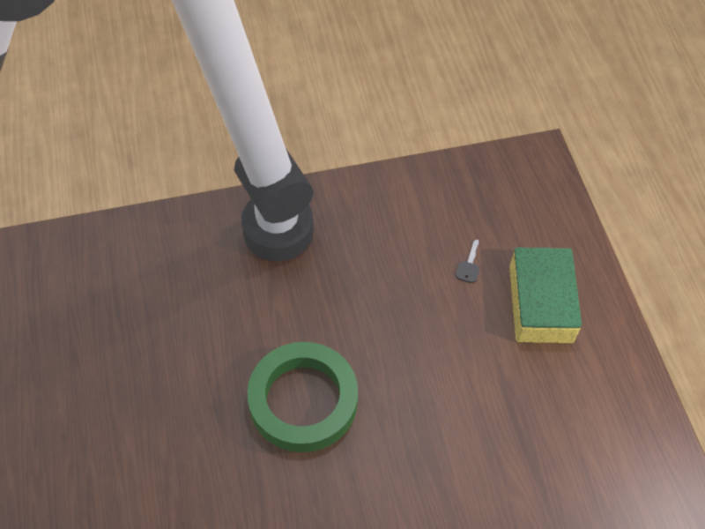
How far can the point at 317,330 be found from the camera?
1031 millimetres

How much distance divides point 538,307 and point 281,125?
1176 mm

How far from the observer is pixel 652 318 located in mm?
1828

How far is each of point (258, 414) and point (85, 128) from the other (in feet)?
4.225

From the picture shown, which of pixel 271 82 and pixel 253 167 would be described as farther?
pixel 271 82

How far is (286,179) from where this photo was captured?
38.41 inches

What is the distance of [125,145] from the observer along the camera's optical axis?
2.039 meters

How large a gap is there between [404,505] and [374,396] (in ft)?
0.389

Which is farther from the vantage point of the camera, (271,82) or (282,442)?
(271,82)

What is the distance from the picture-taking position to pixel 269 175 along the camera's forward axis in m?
0.960

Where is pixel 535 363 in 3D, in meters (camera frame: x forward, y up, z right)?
(1.012, -0.105, 0.193)

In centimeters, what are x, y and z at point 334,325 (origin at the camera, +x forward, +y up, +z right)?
(103.4, -6.6, -2.0)

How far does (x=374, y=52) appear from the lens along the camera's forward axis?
218.8 centimetres

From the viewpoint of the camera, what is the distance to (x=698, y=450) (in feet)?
3.159

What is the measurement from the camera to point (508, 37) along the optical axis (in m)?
2.218

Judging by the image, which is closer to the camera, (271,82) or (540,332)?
(540,332)

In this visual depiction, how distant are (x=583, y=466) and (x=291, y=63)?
56.25 inches
